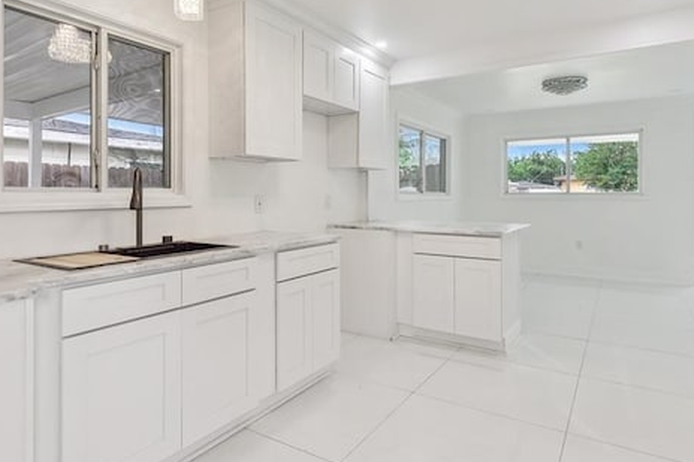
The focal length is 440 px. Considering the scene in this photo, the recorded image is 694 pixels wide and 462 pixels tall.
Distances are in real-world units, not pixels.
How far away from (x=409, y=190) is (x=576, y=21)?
2571mm

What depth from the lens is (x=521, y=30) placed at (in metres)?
3.33

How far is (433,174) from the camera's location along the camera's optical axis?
20.0 ft

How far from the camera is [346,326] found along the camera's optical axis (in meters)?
3.87

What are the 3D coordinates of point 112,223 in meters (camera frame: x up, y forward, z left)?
(0.04, 2.26, 1.23)

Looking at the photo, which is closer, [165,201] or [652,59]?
[165,201]

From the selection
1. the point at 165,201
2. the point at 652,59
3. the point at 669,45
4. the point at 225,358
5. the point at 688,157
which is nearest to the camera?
the point at 225,358

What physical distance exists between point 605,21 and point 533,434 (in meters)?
2.87

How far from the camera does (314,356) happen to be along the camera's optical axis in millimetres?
2688

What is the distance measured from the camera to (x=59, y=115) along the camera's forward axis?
210cm

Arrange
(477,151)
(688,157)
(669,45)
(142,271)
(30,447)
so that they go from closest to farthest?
(30,447) < (142,271) < (669,45) < (688,157) < (477,151)

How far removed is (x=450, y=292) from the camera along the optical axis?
3.44 metres

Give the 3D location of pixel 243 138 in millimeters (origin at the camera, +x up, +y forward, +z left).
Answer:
(561, 2565, 625)

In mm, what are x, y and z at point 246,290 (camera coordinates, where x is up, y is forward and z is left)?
(-294, 2202, 508)

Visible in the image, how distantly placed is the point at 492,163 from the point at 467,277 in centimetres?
416

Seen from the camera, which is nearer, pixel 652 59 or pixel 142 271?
pixel 142 271

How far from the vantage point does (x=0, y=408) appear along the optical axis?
53.2 inches

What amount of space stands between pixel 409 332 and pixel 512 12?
2588mm

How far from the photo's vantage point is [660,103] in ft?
19.0

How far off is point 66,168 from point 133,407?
124cm

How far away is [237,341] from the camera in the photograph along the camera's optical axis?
216 centimetres

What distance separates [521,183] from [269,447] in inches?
236

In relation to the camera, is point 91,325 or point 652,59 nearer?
point 91,325
